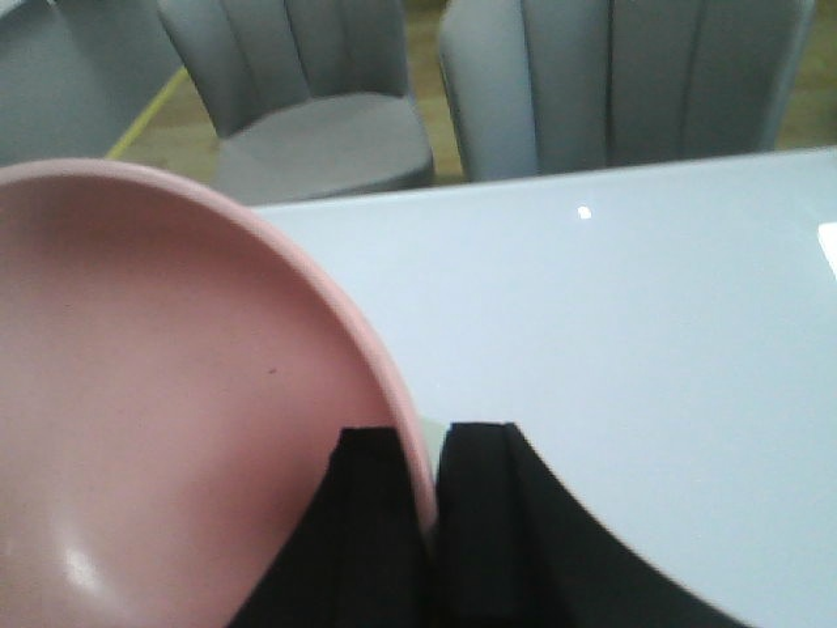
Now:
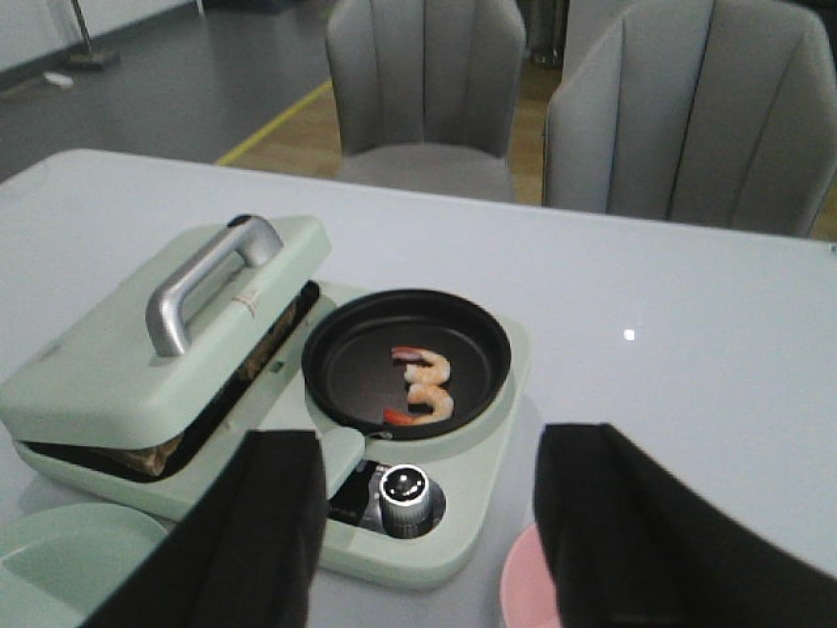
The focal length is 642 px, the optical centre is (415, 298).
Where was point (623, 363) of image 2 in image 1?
[611, 436]
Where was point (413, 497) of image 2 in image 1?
out of view
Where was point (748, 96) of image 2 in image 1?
out of view
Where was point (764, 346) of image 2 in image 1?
[797, 356]
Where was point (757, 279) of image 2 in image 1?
[758, 242]
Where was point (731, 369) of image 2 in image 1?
[764, 411]
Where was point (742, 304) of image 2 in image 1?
[748, 289]
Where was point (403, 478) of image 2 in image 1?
out of view
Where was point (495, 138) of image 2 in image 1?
[391, 75]
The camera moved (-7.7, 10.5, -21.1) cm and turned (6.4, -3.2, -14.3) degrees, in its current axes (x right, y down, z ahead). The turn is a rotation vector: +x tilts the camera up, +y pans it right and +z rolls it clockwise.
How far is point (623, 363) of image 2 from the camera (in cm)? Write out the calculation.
Same point in image 1: (611, 436)
Lens distortion: small
With the camera's turn undone = (611, 436) rotated by (-6.4, 3.2, 14.3) degrees = (606, 568)
Disparity in y = 568 − 363 = 205 px
Pixels from centre = 568 − 298 = 270 px
Depth = (focal length × move down − pixels from centre × move ahead) / disparity = (642 × 10.5 − 270 × (-21.1)) / 205 = (6741 − (-5697)) / 205 = 12438 / 205 = 60.7 cm
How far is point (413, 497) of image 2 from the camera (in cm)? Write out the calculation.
Same point in image 1: out of view, so can't triangulate
Depth by eye ≈ 39.4 cm
